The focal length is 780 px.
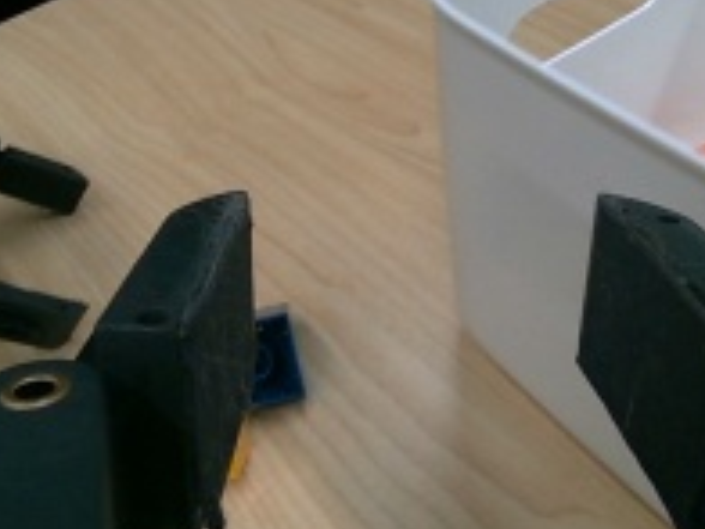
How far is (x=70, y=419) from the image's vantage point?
67 millimetres

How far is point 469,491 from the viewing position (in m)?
0.26

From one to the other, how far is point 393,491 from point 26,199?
22.3 cm

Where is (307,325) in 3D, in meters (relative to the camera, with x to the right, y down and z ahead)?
(-0.018, 0.024, 0.317)

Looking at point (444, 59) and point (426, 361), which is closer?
point (444, 59)

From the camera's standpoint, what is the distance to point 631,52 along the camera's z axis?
0.29m

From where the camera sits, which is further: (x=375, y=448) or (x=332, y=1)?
(x=332, y=1)

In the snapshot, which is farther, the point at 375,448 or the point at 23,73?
the point at 23,73

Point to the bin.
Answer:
(602, 192)

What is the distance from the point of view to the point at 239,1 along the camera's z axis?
1.638ft

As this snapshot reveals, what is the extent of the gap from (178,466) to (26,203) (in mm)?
346

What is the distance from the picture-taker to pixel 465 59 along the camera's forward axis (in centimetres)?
18.9

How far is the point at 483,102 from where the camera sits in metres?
0.19

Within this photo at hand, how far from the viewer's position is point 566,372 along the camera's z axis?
23.8cm

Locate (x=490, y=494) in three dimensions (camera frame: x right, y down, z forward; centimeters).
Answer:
(4.6, 7.6, 26.0)

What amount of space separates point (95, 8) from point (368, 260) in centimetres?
30.4

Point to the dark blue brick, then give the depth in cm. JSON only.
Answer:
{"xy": [275, 354], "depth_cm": 28.6}

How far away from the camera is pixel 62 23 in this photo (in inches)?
19.96

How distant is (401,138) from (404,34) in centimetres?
9.6
